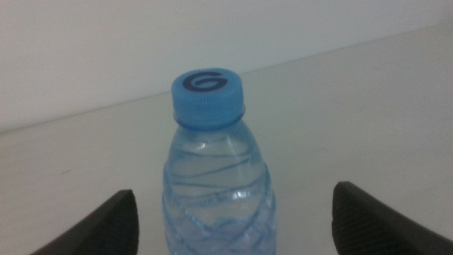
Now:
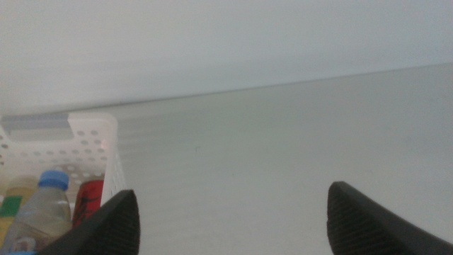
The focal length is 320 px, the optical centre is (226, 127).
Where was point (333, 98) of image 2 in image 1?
[245, 92]
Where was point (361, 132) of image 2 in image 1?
[284, 118]
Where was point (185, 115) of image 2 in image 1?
[49, 138]
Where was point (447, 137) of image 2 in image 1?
[388, 106]
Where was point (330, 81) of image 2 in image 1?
[240, 78]
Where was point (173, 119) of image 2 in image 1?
[31, 145]
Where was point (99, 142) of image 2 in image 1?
out of view
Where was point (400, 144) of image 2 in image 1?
[335, 122]
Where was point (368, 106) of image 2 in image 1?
[288, 93]
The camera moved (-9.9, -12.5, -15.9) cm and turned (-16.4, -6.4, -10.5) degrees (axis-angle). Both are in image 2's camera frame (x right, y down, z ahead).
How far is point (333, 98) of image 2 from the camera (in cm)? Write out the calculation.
Match in image 1: (245, 92)
Lens distortion: small
Without the rotation = (245, 92) rotated by (16.4, 6.4, 10.5) degrees = (300, 1)
Disparity in y = 1 − 98 = -97 px
Pixels from centre = 1 − 127 = -126 px
Depth = (focal length × move down − pixels from centre × move ahead) / disparity = (320 × (-12.5) − (-126) × (-15.9)) / (-97) = (-4000 − 2003.4) / (-97) = -6003.4 / (-97) = 61.9 cm
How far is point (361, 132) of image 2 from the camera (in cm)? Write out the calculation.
Match in image 1: (284, 118)
Lens distortion: small
Without the rotation = (284, 118) rotated by (16.4, 6.4, 10.5) degrees = (335, 37)
Disparity in y = 37 − 132 = -95 px
Pixels from centre = 37 − 127 = -90 px
Depth = (focal length × move down − pixels from centre × move ahead) / disparity = (320 × (-12.5) − (-90) × (-15.9)) / (-95) = (-4000 − 1431) / (-95) = -5431 / (-95) = 57.2 cm
